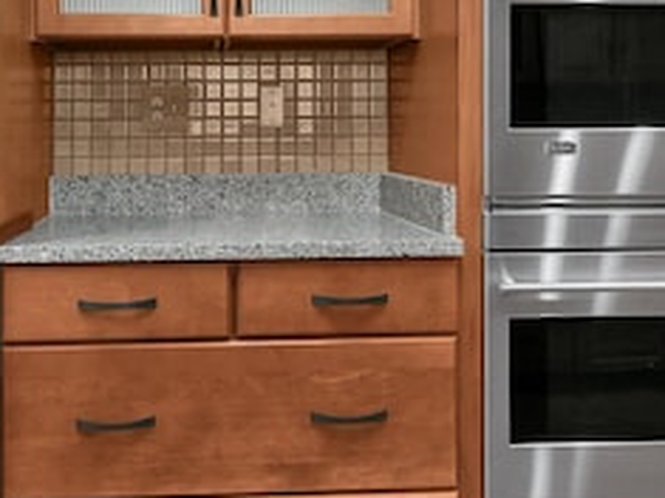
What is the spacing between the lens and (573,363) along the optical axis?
2.07 m

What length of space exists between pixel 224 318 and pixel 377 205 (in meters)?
0.84

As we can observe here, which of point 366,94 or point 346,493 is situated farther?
point 366,94

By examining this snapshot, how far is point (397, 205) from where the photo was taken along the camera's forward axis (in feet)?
8.16

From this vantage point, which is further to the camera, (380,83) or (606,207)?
(380,83)

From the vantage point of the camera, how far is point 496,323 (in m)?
2.03

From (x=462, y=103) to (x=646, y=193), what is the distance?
1.39 feet

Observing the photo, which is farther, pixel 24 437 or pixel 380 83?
pixel 380 83

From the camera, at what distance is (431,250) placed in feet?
6.45

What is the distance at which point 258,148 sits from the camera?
2607mm

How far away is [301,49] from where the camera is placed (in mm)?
2572

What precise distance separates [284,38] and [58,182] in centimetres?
75

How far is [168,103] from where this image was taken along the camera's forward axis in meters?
2.56

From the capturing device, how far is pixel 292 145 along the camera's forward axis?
262 centimetres

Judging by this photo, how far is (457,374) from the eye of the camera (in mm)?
2026

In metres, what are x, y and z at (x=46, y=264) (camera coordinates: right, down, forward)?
(-0.57, 0.03, 1.85)

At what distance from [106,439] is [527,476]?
0.87 m

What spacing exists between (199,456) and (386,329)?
0.46m

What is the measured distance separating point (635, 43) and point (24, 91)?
4.41 feet

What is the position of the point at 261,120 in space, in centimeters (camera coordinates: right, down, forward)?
(-20, -36, 260)

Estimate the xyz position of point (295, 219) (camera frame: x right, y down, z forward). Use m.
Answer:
(-0.10, -0.08, 2.47)
